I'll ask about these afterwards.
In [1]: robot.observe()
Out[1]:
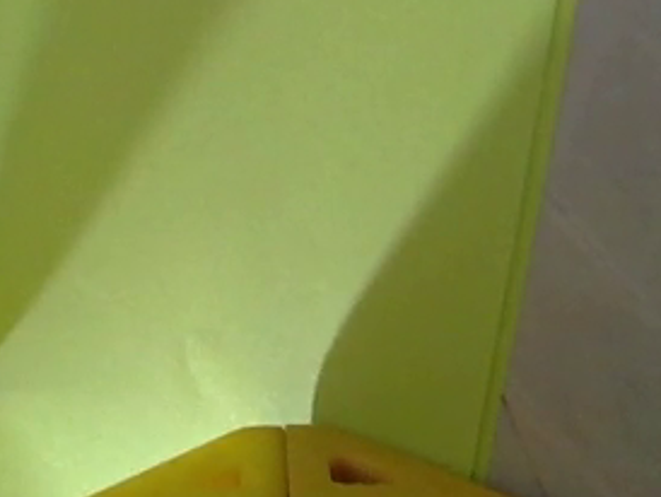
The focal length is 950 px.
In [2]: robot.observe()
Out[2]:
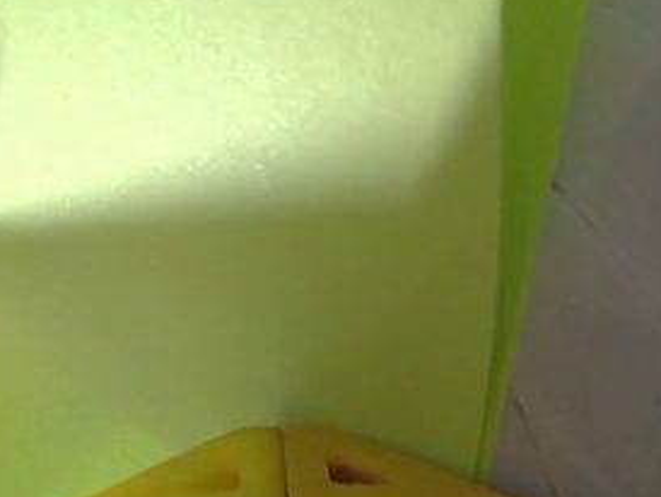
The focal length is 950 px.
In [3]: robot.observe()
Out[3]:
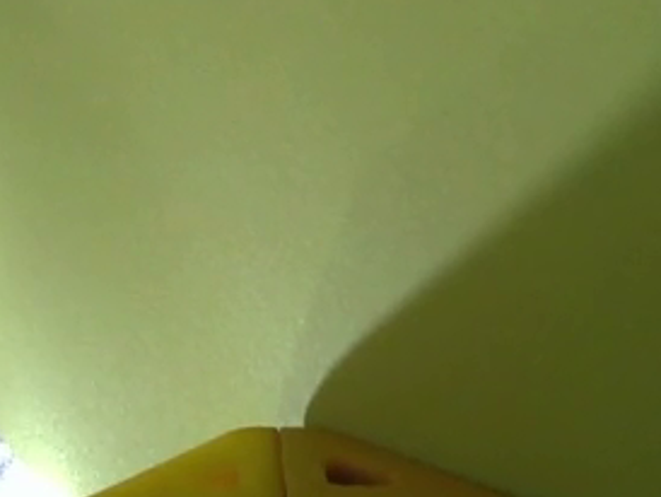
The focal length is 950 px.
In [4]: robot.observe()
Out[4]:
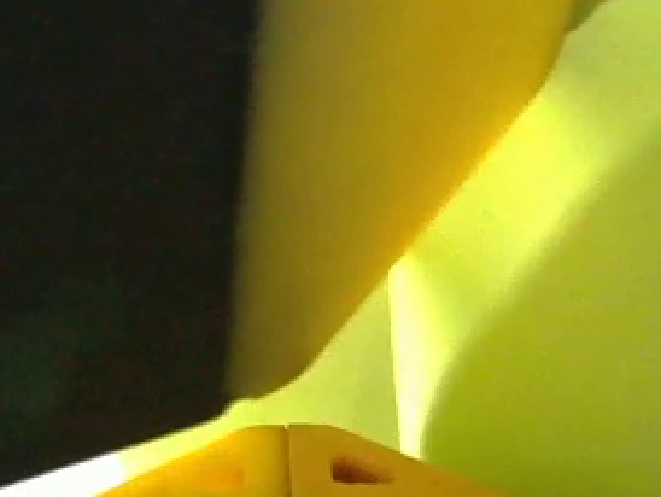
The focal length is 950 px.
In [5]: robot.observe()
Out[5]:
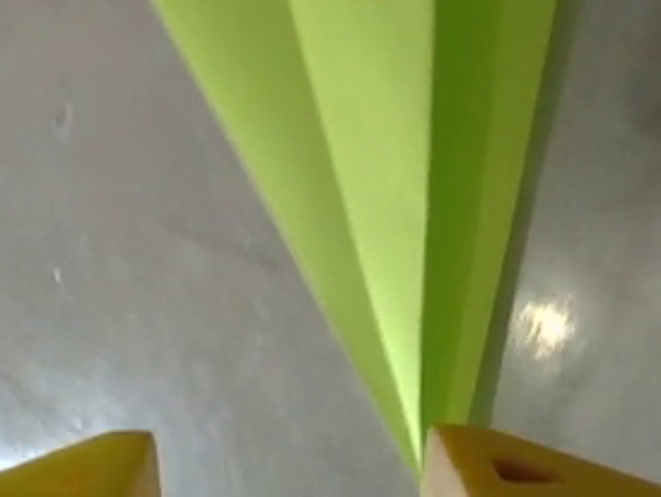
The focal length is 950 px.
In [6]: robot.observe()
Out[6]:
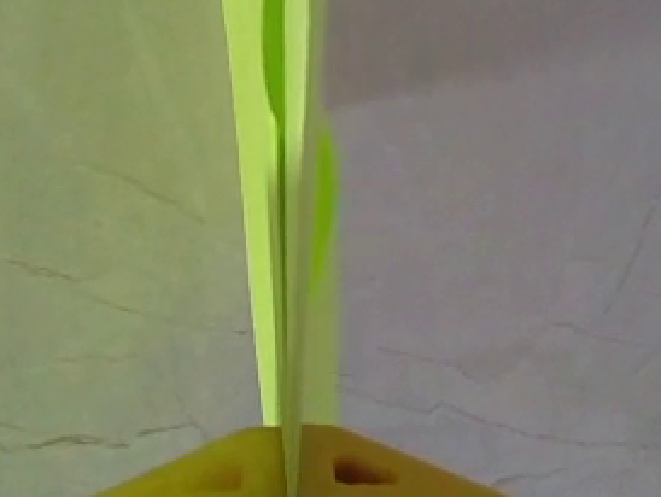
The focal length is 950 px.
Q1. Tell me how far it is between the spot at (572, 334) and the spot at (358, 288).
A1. The Euclidean distance from the spot at (572, 334) to the spot at (358, 288) measures 74 mm.

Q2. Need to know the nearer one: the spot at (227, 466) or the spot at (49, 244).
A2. Comparing the spot at (227, 466) with the spot at (49, 244), the nearer to the camera is the spot at (227, 466).

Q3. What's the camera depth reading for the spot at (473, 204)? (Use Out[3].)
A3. Looking through the camera, the spot at (473, 204) is about 67 mm away.

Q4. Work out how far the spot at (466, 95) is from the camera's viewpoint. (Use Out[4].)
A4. The spot at (466, 95) sits 63 mm from the camera.

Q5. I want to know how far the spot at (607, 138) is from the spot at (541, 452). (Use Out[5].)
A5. Between the spot at (607, 138) and the spot at (541, 452), the distance is 50 mm.

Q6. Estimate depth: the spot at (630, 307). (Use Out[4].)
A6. The spot at (630, 307) is at a depth of 82 mm.

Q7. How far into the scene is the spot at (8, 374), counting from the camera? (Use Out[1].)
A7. The range from the camera to the spot at (8, 374) is 113 mm.

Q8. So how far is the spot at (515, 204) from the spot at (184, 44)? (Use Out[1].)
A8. Straight-line distance, the spot at (515, 204) to the spot at (184, 44): 31 mm.

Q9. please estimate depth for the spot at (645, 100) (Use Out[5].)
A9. The spot at (645, 100) has a depth from the camera of 118 mm.

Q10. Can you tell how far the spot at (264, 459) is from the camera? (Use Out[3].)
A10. The z-distance from the camera to the spot at (264, 459) is 85 mm.

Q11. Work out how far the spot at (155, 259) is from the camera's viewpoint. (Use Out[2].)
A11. By my estimate, the spot at (155, 259) is 96 mm from the camera.

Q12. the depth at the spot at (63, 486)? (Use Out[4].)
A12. In camera coordinates, the spot at (63, 486) has a depth of 148 mm.

